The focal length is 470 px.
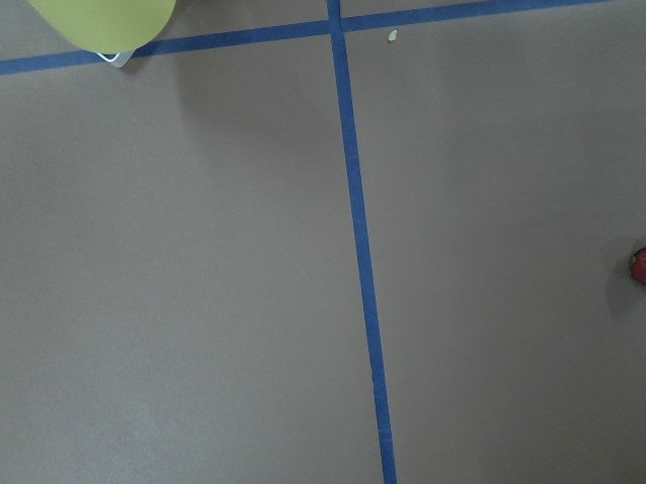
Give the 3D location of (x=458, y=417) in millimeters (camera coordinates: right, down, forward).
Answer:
(103, 133, 359)

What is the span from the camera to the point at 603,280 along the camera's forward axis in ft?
1.154

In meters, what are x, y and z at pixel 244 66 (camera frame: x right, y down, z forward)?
(-0.056, -0.128, 0.336)

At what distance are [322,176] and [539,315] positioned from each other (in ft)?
0.634

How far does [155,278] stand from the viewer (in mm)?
347

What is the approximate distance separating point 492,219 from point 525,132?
67 mm

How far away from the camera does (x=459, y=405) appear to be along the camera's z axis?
0.358 meters

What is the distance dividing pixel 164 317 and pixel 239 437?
108 mm

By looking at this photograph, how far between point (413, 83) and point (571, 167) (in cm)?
13.2

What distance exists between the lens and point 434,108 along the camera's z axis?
340mm

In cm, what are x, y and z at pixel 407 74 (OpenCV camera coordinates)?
(6.0, -12.3, 33.8)

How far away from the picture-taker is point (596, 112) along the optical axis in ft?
1.120

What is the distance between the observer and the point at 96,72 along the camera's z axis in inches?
13.17

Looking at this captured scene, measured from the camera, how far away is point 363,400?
0.357m

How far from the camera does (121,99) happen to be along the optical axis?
13.24 inches

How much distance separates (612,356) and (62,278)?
0.417m

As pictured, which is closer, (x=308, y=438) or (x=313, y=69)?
(x=313, y=69)

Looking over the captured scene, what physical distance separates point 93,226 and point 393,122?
0.759ft

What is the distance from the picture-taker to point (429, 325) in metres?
0.353
